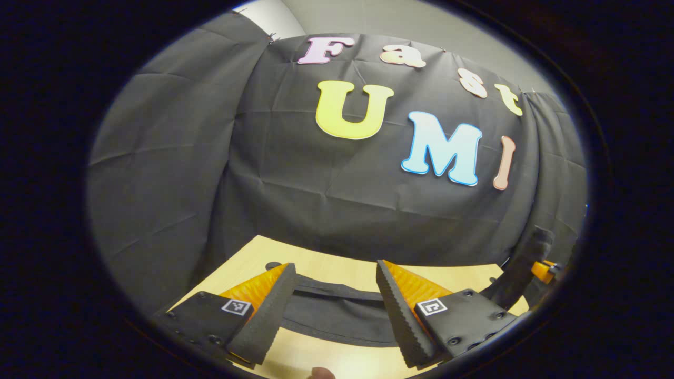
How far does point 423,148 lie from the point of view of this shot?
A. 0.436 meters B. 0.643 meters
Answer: B
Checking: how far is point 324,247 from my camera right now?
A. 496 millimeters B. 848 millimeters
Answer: B
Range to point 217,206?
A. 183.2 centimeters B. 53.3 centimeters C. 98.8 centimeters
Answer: C
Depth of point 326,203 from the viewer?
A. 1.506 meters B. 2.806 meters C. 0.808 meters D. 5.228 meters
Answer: C
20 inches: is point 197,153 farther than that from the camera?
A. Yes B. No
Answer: A
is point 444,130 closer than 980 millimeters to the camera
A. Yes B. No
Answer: A
